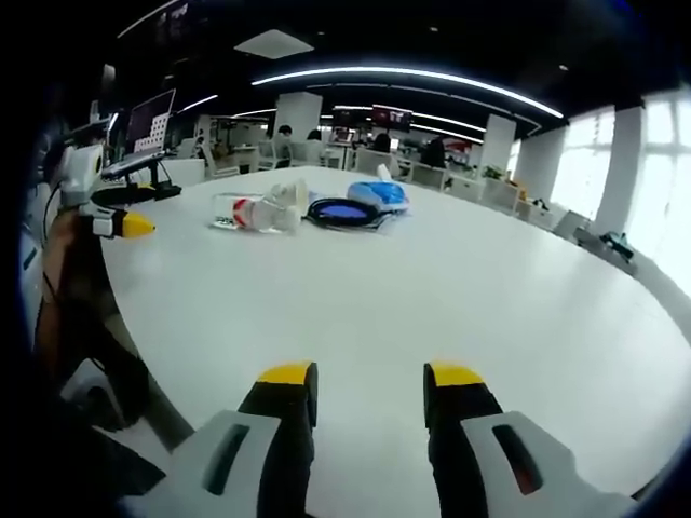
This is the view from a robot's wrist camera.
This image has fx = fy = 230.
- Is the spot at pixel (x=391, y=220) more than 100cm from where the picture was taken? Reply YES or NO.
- NO
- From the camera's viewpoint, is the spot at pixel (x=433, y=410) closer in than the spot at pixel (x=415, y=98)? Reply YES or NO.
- YES
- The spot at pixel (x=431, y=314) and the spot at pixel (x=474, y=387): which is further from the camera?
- The spot at pixel (x=431, y=314)
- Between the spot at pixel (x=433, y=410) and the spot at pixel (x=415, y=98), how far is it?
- Roughly 586.5cm
